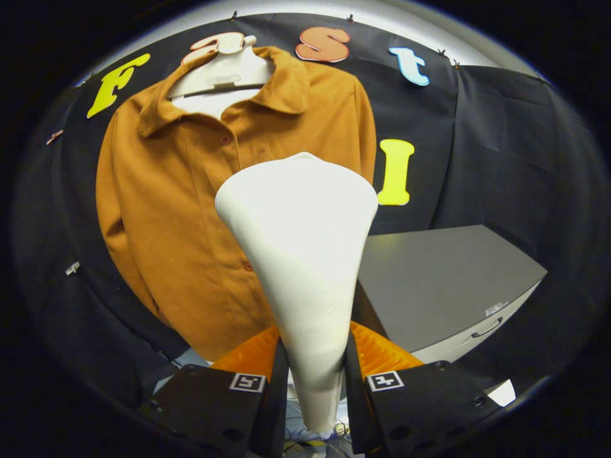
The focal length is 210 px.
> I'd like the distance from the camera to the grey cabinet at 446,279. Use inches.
14.2 inches.
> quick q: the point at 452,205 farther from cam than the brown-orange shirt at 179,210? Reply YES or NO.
YES.
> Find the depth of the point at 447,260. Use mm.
417 millimetres.
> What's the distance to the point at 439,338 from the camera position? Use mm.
233 millimetres.
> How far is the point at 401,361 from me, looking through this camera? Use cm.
7.4 centimetres.
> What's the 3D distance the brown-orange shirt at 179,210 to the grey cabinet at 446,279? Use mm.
509 millimetres.
